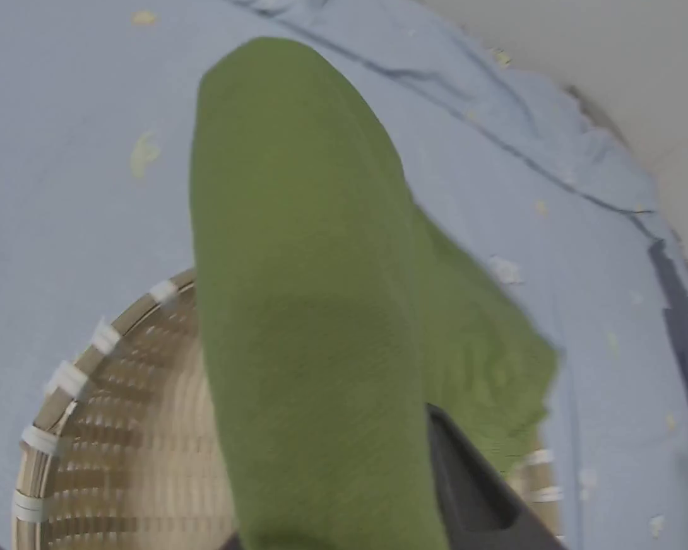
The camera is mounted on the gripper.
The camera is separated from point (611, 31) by 94.5 cm.
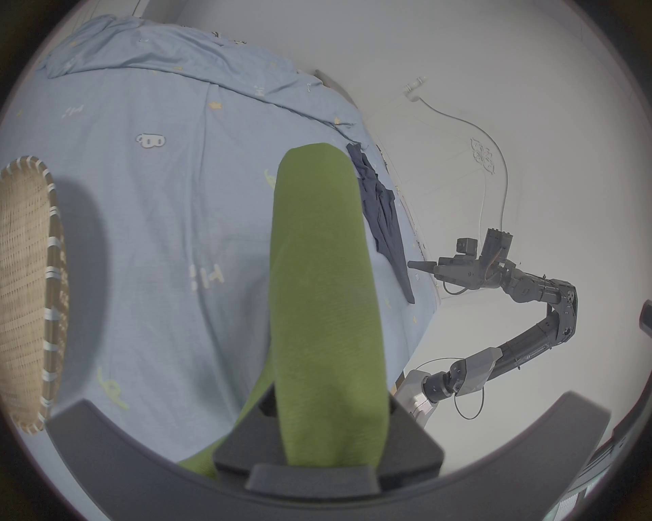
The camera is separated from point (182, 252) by 18.9 cm.
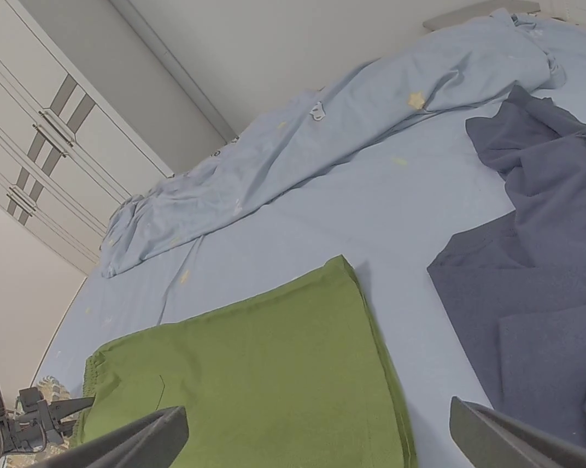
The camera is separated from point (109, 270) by 87.3 cm.
